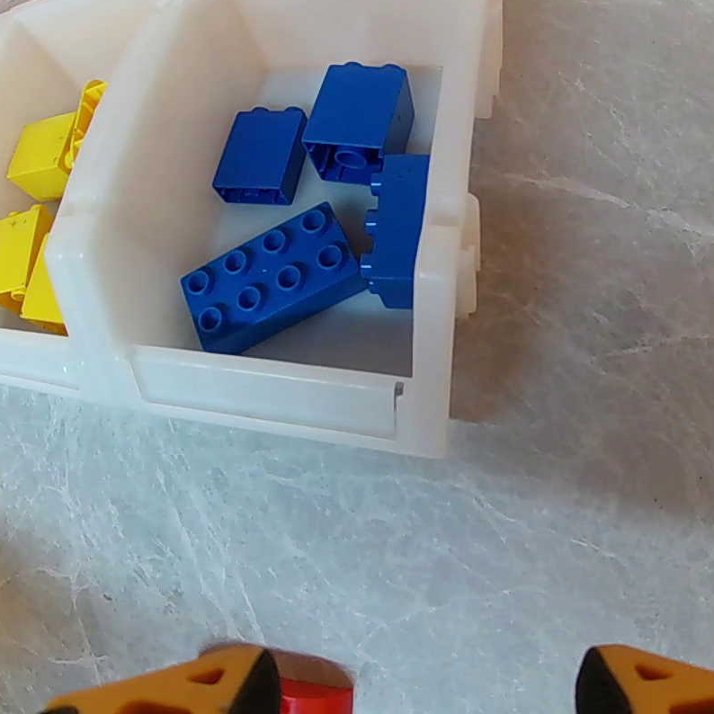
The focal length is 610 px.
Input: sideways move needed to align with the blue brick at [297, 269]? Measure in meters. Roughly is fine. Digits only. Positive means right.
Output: -0.04
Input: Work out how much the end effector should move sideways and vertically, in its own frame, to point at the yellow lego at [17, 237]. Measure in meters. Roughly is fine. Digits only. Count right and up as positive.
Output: [-0.18, 0.03]
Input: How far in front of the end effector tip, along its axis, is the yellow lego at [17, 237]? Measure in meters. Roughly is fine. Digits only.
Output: 0.16
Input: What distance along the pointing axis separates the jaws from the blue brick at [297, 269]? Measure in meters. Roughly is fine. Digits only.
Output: 0.14
